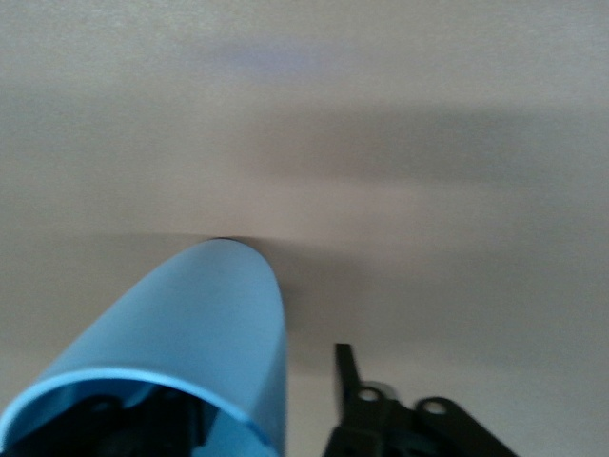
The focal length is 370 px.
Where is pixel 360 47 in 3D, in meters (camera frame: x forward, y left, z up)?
(0.151, -0.022, 0.075)

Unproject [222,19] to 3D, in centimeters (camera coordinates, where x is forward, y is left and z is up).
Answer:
(14.7, 3.4, 8.5)

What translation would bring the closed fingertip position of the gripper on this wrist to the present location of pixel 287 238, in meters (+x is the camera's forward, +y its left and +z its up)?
(0.021, -0.001, 0.055)

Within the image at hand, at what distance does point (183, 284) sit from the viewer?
0.414 ft

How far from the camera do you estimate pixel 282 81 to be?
0.156m

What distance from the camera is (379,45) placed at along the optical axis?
0.494 feet

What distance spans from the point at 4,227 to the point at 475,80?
23.4 cm

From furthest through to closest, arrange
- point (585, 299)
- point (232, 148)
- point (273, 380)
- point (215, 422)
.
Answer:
1. point (585, 299)
2. point (232, 148)
3. point (215, 422)
4. point (273, 380)

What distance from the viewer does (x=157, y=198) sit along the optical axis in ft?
0.581

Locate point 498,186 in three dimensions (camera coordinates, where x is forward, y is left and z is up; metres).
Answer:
(0.173, -0.091, 0.021)

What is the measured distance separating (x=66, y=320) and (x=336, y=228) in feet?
0.525

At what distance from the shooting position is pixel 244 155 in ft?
0.554

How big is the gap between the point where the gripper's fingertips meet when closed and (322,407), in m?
0.085

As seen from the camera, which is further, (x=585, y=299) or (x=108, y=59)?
(x=585, y=299)

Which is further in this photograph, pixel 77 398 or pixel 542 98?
pixel 542 98

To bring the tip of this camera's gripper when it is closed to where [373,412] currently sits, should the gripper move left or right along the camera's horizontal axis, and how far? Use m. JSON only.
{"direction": "right", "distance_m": 0.030}

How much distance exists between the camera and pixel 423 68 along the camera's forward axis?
0.154 meters

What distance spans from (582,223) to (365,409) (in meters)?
0.150

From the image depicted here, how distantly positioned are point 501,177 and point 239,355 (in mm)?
143

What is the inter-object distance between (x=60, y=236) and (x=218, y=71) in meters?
0.117

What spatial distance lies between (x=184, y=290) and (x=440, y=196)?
4.83 inches

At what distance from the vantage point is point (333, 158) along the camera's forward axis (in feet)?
0.554

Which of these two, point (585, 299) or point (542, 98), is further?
point (585, 299)

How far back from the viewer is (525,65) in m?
0.153

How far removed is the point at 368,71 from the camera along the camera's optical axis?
0.155m

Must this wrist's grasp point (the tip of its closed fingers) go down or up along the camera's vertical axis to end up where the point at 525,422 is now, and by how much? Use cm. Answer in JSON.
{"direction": "down", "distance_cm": 6.3}

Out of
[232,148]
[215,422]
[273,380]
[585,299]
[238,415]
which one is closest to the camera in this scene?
[238,415]
